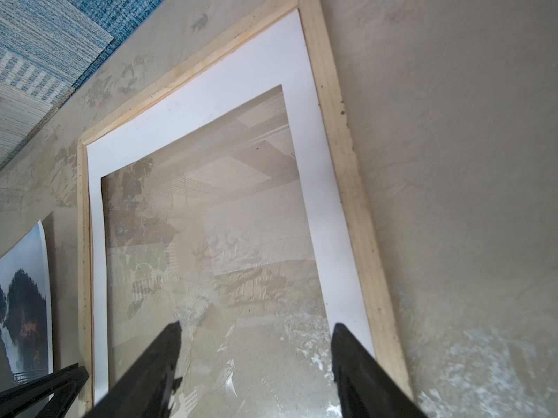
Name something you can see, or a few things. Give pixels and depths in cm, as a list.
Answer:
- white mat (323, 217): 17.7 cm

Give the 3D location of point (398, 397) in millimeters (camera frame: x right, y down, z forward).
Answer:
(30, 46, 65)

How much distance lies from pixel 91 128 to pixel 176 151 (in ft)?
0.605

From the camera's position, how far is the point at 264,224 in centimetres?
19.5

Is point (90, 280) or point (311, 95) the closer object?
point (311, 95)

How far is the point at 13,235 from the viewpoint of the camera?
0.408 m

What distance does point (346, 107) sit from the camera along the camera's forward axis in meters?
0.178

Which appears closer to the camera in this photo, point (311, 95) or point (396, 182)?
point (396, 182)

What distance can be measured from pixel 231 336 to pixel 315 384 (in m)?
0.074

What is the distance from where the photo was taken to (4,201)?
1.453 feet

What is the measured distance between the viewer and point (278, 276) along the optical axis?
18.7 centimetres

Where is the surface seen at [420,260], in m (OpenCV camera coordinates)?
(0.085, 0.029, 0.153)

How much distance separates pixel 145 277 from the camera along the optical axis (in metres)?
0.246

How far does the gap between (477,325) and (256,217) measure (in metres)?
0.149

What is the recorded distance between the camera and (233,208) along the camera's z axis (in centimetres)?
20.9

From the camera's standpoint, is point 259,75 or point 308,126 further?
point 259,75

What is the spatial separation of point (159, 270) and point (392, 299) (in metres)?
0.214

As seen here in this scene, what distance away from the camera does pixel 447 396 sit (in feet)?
0.466
